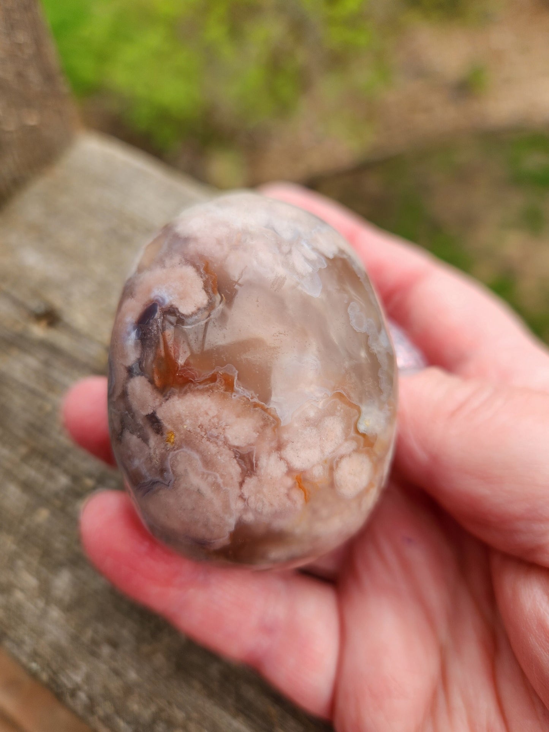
* **true width of the flower agate stone at 252,386 (inches):** 1.9
* **distance camera to the flower agate stone at 252,386 (inches):** 5.2
